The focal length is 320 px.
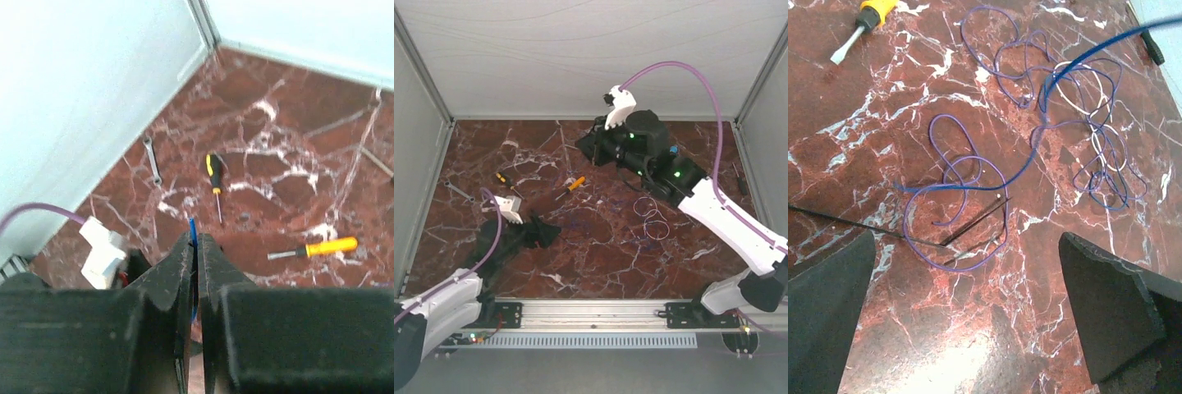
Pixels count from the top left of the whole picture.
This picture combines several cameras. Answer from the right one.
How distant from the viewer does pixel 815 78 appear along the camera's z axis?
20.4 centimetres

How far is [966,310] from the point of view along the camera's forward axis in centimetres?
22.8

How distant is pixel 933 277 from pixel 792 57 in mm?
170

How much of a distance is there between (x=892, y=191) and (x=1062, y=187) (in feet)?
0.626

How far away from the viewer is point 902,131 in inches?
9.27

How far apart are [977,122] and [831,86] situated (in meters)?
0.124

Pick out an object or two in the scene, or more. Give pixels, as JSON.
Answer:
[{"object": "wires", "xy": [1042, 98]}, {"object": "thin black strand", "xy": [803, 211]}]

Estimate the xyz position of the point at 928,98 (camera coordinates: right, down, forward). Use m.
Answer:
(-0.046, -0.080, 0.260)

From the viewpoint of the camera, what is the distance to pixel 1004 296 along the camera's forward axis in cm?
25.3

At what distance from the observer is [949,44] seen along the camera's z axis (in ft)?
0.965

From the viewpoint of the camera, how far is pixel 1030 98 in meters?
0.350

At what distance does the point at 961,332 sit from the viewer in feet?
0.725

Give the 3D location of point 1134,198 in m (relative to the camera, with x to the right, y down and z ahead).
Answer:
(0.197, 0.002, 0.434)

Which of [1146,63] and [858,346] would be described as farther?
[1146,63]

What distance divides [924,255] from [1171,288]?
16.3 cm

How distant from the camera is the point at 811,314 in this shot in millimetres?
86

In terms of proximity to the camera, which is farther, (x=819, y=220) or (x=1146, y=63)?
(x=1146, y=63)

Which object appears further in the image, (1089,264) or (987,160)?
(987,160)
